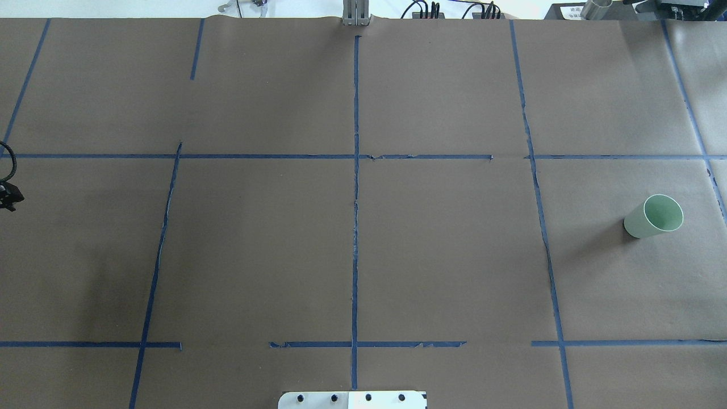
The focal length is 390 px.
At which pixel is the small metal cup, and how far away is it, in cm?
(593, 9), 107.5 cm
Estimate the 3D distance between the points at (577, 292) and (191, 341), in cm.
76.6
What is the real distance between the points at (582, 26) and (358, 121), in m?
0.65
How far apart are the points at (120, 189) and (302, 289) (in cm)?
46.3
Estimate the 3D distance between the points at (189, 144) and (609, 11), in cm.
115.9
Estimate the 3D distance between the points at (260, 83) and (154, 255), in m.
0.47
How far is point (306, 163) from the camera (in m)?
0.89
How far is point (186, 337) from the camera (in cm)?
75.9
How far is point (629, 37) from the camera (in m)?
1.02
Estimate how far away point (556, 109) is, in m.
0.94
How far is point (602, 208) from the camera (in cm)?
85.7
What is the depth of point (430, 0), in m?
1.12
